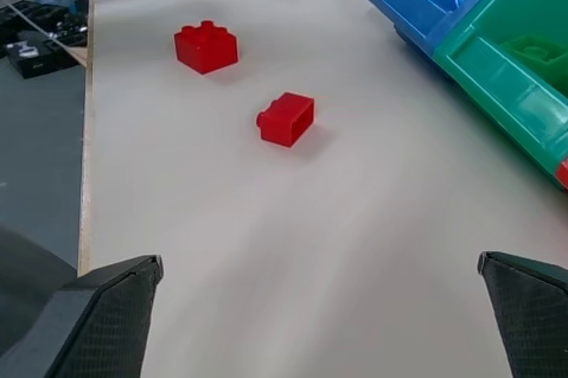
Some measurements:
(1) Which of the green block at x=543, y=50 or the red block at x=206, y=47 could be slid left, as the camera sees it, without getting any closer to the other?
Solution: The red block.
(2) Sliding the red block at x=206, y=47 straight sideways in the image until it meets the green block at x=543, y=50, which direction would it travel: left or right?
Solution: Right.
